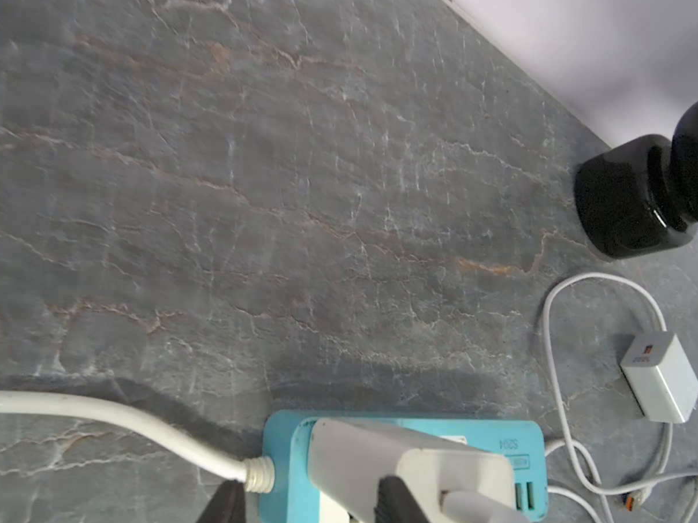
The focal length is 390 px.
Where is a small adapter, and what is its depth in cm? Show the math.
Pixel: (658, 370)
Opposite edges: (633, 392), (690, 364)
Span in pixels = sqrt((690 - 633)^2 + (392 - 364)^2) = 64 px
True span: about 5.0 cm
Distance from the camera = focal length * true span / span in pixels = 390 * 5.0 / 64 = 30.5 cm
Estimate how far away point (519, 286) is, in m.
0.287
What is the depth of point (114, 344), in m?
0.163
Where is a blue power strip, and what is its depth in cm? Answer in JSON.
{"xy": [293, 510], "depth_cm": 15.5}
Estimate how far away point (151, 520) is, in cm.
15.8
